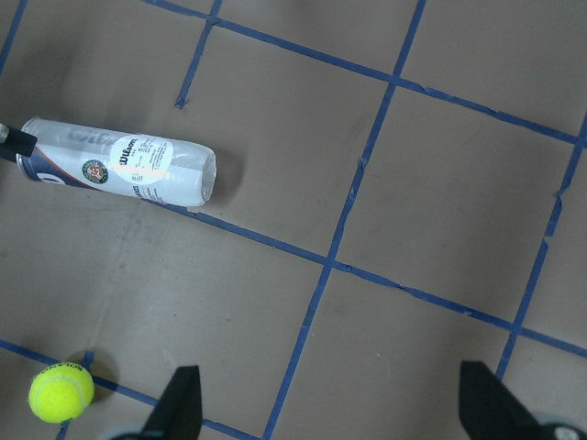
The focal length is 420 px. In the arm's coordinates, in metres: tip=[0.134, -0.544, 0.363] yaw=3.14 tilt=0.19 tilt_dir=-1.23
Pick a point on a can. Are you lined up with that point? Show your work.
Can: pixel (119, 170)
Where the gripper would land: (326, 291)
Offset right in the picture ~ -0.222 m
Offset up in the picture ~ 0.141 m
Picture right, in the arm's axes = (cos(yaw), sin(yaw)) = (cos(3.14), sin(3.14)) = (-1.000, 0.002)
Picture up, in the arm's axes = (-sin(yaw), cos(yaw)) = (-0.002, -1.000)
Move = offset right * picture right + offset up * picture up = -0.222 * (-1.000, 0.002) + 0.141 * (-0.002, -1.000) = (0.222, -0.141) m
Target = tip + move = (0.134, -0.544) + (0.222, -0.141) = (0.356, -0.685) m
Length of the move = sqrt(0.222**2 + (-0.141)**2) = 0.263 m
Lined up (within 0.02 m)? 0.263 >= 0.02, so no
